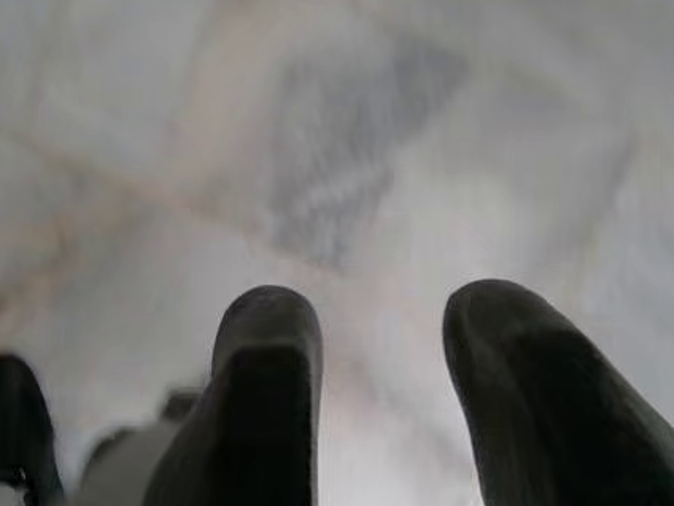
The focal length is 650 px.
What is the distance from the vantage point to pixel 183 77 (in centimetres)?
65.3

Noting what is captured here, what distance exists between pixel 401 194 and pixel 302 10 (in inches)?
8.40

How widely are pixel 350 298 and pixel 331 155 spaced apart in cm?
14.6

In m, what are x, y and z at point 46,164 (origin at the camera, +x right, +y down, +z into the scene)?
(-0.299, -0.091, 0.643)

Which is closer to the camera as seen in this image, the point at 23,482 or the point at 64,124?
the point at 23,482

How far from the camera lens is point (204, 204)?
647 millimetres

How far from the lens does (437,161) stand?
2.148 feet

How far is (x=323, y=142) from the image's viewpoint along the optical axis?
0.654m

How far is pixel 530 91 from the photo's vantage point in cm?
65.8

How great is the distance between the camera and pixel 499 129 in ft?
2.153

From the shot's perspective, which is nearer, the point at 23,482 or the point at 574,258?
the point at 23,482

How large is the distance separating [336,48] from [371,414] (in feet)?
1.227

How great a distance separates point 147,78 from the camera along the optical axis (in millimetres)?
652

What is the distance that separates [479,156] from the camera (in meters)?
0.655

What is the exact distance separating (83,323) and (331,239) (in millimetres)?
268

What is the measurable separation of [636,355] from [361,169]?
33.5cm

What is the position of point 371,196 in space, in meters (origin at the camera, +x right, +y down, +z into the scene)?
(0.034, -0.056, 0.653)

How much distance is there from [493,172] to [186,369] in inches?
14.54

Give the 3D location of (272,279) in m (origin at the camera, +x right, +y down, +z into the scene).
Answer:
(-0.066, 0.027, 0.648)

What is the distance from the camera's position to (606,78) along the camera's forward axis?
2.167 feet
